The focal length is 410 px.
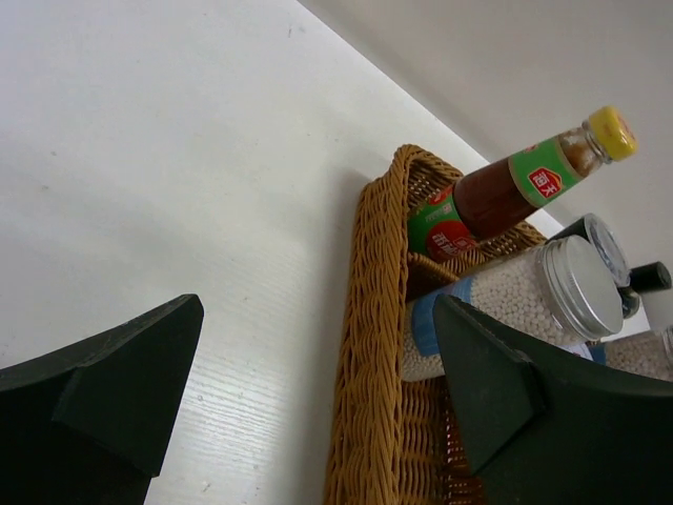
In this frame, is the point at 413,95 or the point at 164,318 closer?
the point at 164,318

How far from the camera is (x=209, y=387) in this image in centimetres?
23.5

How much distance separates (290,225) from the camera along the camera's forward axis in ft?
1.055

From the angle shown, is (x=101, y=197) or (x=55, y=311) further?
(x=101, y=197)

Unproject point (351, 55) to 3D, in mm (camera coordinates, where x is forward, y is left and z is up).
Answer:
(488, -27, 243)

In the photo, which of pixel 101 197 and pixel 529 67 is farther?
pixel 529 67

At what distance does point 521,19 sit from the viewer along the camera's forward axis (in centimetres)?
47.1

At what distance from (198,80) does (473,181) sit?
228 millimetres

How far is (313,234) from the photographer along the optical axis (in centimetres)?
33.3

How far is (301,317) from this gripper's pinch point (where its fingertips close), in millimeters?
145

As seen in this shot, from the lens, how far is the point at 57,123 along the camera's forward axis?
0.243m

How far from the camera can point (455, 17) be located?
0.482 meters

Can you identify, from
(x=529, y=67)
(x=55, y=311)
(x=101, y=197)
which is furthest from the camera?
(x=529, y=67)

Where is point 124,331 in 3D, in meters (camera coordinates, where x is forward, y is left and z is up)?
(0.104, 0.052, -0.019)

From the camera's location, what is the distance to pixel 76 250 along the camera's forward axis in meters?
0.222

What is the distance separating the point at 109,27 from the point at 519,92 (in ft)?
1.592

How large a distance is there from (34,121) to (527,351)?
0.279 m

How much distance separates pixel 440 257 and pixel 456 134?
0.345 metres

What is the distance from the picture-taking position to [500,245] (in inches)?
17.77

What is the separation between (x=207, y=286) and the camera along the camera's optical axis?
10.22 inches

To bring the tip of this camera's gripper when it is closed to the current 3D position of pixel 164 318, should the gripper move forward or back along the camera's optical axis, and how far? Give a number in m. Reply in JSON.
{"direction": "back", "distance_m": 0.032}

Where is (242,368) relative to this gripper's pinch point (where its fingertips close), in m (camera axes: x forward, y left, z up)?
(0.102, 0.048, -0.051)

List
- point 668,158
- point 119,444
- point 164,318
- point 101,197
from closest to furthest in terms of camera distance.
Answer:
point 119,444, point 164,318, point 101,197, point 668,158

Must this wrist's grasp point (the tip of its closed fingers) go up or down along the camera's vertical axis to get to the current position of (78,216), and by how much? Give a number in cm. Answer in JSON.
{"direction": "up", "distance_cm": 4.0}

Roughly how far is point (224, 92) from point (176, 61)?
0.042 m

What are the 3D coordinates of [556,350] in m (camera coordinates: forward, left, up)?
(0.090, -0.050, -0.020)

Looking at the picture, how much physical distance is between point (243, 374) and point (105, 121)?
185 mm
